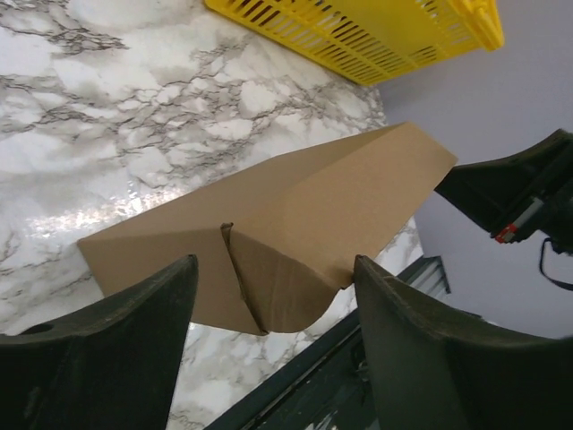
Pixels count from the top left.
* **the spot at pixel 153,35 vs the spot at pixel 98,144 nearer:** The spot at pixel 98,144
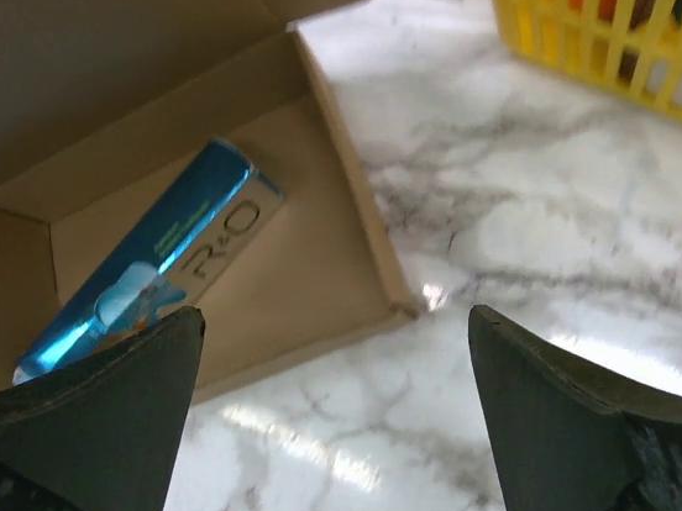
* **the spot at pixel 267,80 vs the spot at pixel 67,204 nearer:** The spot at pixel 267,80
